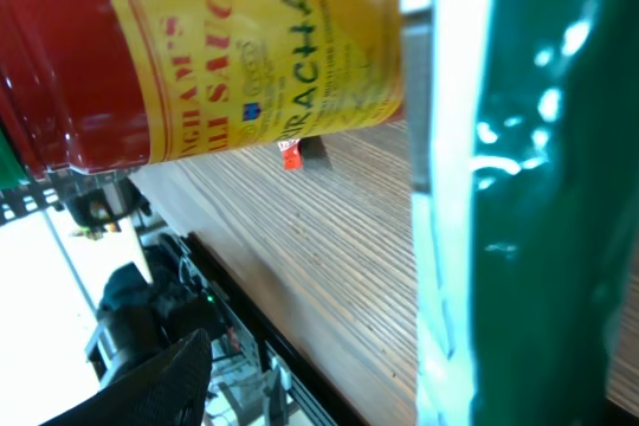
up or down in the picture so the gripper points at the green cap at (1, 175)
up

Looking down from my wrist, is the green cap at (1, 175) off to my left?
yes

